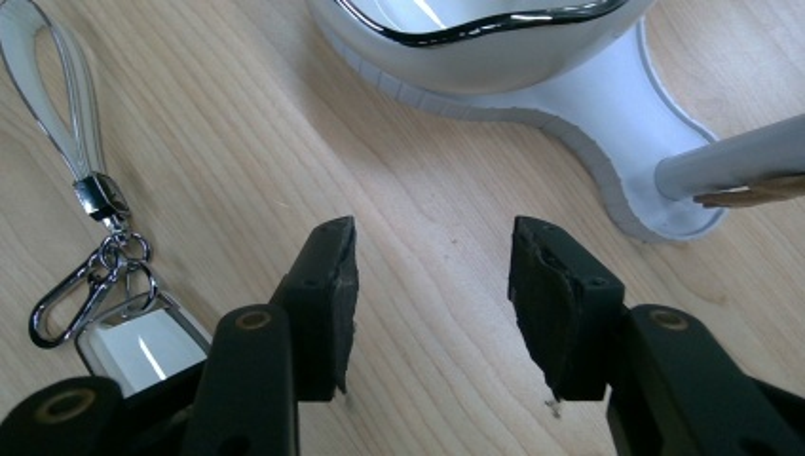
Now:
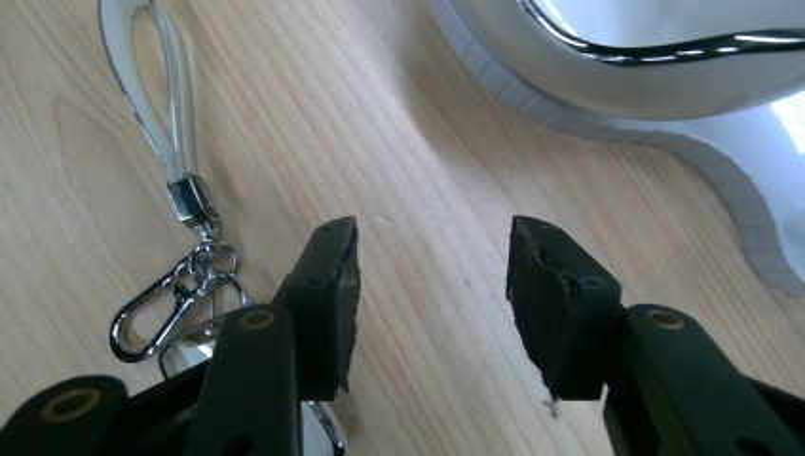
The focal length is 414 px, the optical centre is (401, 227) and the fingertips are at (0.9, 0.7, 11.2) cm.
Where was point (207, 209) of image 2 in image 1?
[113, 203]
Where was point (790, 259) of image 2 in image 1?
[635, 209]
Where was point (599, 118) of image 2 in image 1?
[460, 99]
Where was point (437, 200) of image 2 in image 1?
[330, 182]
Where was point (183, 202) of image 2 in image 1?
[89, 197]
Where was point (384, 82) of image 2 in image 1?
[275, 82]
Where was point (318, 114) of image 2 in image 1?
[216, 114]
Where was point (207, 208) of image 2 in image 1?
[114, 202]
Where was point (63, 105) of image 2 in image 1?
out of view
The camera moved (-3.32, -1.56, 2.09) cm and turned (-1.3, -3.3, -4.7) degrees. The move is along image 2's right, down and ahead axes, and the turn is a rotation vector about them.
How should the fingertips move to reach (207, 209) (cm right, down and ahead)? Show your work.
Match in image 1: (113, 203)
Lens distortion: small
With the camera's turn undone = (113, 203) rotated by (1.3, 3.3, 4.7) degrees = (150, 173)
Disparity in x = 150 - 207 = -57 px
Pixels from centre = 150 - 401 = -251 px
Depth = (focal length × move right - pixels from centre × move ahead) / disparity = (414 × (-3.32) - (-251) × 2.09) / (-57) = (-1374.48 - (-524.59)) / (-57) = -849.89 / (-57) = 14.9 cm
Right of the camera = (x - centre x) × depth / focal length = (207 - 401) × 14.9 / 414 = -7.0 cm
Down from the camera = (y - centre y) × depth / focal length = (209 - 227) × 14.9 / 414 = -0.6 cm
Offset = (right, down, depth) - fingertips = (-7.0, -0.6, 14.9) - (0.9, 0.7, 11.2) = (-7.9, -1.3, 3.7) cm
Between the fingers? no
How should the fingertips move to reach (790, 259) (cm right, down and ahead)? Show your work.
Match in image 1: (635, 209)
Lens distortion: small
With the camera's turn undone = (635, 209) rotated by (1.3, 3.3, 4.7) degrees = (669, 220)
Disparity in x = 669 - 790 = -121 px
Pixels from centre = 669 - 401 = 268 px
Depth = (focal length × move right - pixels from centre × move ahead) / disparity = (414 × (-3.32) - 268 × 2.09) / (-121) = (-1374.48 - 560.12) / (-121) = -1934.6 / (-121) = 16.0 cm
Right of the camera ≈ 15.2 cm
Down from the camera ≈ 1.2 cm
Offset = (right, down, depth) - fingertips = (15.2, 1.2, 16.0) - (0.9, 0.7, 11.2) = (14.3, 0.5, 4.8) cm
Between the fingers? no
